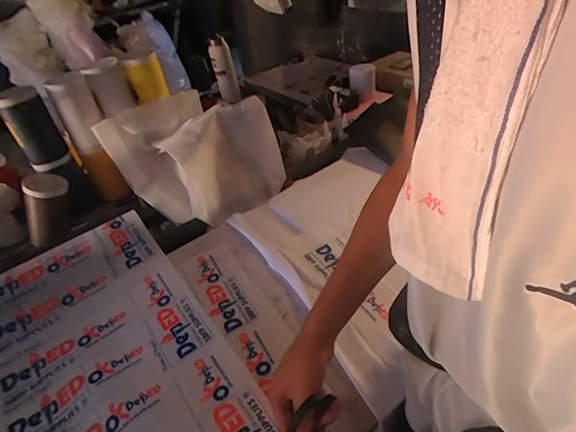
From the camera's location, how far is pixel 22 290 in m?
0.77

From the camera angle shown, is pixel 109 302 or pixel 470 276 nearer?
pixel 470 276

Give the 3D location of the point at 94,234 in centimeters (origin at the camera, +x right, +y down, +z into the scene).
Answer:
(-45.9, 4.5, 88.3)

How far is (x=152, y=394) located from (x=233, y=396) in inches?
5.15

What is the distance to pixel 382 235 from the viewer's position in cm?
48.1

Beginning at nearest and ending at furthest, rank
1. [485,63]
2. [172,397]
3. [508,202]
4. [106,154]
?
[485,63] < [508,202] < [172,397] < [106,154]

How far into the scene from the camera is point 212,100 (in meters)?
1.63

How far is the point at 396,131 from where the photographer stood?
1.07 m

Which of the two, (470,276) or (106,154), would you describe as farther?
(106,154)

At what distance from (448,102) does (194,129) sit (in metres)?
0.81

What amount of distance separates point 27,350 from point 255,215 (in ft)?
1.77

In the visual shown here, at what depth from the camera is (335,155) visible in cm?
111.9

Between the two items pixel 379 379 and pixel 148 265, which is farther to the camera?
pixel 148 265

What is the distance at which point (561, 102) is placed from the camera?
18.7cm

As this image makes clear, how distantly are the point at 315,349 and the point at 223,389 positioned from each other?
0.21 meters

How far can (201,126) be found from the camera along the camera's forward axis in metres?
0.95

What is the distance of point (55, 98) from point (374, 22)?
5.863ft

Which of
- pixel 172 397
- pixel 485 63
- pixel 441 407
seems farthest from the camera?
pixel 172 397

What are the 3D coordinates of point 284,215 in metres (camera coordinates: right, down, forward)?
(-0.009, -0.003, 0.942)

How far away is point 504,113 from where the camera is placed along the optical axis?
20.9cm

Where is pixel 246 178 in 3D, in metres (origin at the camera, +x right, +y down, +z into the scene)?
(-0.112, -0.099, 0.994)

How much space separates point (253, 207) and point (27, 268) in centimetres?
53.1

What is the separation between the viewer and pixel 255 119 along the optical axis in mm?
1009
